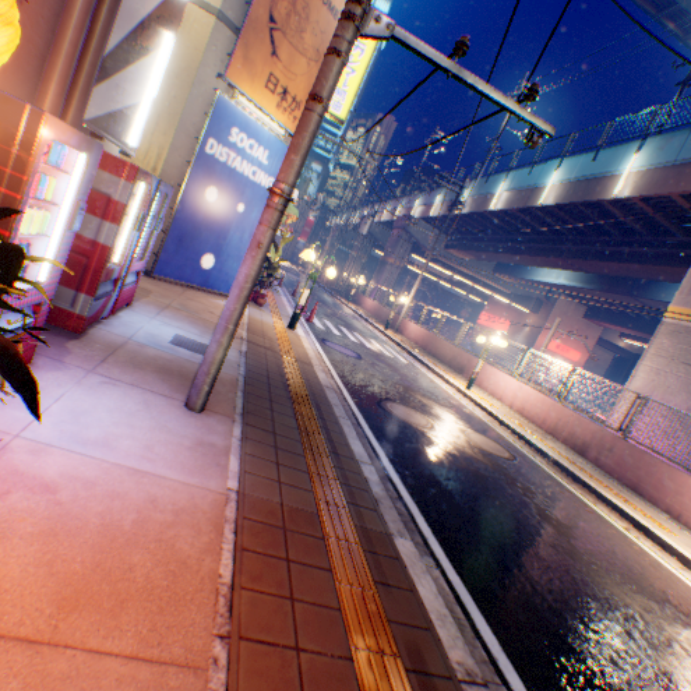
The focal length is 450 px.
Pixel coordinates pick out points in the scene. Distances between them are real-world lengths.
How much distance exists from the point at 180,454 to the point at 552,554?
479 centimetres

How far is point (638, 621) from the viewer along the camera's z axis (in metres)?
4.94

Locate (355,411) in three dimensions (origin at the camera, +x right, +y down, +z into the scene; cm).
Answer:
(18, 119, 807)

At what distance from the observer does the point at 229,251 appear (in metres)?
11.9

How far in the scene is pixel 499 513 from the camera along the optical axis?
248 inches

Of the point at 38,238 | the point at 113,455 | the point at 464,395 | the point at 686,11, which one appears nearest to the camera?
the point at 113,455

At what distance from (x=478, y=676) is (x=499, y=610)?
1.34 metres

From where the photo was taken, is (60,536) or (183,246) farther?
(183,246)

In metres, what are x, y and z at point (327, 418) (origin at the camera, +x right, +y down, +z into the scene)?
(-0.26, 1.03, 6.32)

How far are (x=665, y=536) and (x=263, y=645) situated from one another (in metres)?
8.77

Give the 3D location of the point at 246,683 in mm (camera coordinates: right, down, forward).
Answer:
(-466, 1589, 2088)

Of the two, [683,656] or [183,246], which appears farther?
[183,246]

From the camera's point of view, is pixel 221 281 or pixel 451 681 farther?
pixel 221 281

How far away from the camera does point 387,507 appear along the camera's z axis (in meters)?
4.46

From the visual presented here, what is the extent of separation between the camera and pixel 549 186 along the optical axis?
910 inches

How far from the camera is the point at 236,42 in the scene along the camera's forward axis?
9634 millimetres

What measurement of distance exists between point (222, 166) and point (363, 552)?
382 inches

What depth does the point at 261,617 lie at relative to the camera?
2.49 m

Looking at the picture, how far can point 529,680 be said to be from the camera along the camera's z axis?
3.28 metres

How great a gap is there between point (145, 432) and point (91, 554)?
5.05 feet

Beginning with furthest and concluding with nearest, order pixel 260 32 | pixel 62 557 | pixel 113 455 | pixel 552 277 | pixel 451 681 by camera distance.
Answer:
pixel 552 277 → pixel 260 32 → pixel 113 455 → pixel 451 681 → pixel 62 557

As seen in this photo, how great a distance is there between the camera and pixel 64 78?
3.85 meters

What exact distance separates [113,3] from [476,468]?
313 inches
